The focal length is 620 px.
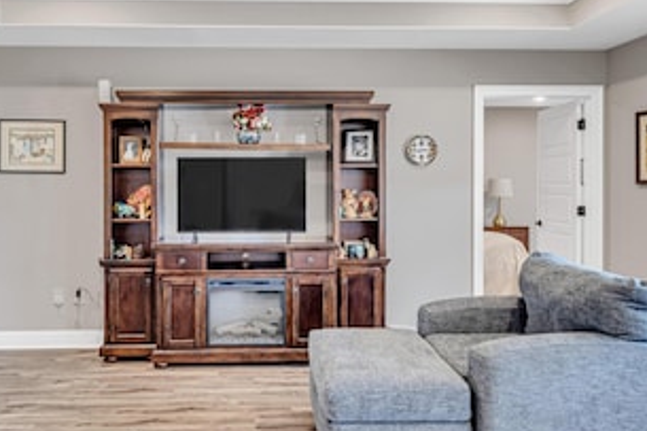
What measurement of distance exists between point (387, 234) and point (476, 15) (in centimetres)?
184

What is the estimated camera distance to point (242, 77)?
503 centimetres

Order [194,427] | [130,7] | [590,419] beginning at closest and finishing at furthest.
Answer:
[590,419]
[194,427]
[130,7]

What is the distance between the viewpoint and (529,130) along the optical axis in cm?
895

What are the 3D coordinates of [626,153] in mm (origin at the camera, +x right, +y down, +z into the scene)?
(2376, -497, 5185)

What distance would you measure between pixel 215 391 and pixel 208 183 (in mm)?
1658

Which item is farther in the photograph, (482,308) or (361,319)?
(361,319)

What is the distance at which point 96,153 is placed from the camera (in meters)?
4.92

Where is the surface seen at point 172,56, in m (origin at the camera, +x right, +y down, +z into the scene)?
(-1.24, -1.30, 4.93)

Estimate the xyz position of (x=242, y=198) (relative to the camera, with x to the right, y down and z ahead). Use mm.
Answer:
(-659, -139, 4886)

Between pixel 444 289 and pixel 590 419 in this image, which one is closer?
pixel 590 419

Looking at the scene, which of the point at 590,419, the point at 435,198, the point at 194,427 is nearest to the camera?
the point at 590,419

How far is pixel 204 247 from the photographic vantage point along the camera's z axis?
4.58 meters

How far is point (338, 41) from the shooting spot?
487cm

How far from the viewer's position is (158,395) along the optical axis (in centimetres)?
387

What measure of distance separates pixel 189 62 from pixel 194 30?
1.70 feet

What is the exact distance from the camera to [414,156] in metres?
5.26

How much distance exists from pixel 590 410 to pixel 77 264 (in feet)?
12.6

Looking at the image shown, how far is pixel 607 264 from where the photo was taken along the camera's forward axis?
539cm

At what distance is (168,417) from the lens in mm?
3511

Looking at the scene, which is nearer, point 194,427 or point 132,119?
point 194,427

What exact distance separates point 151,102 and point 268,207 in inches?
47.9

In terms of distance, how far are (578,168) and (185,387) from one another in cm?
382
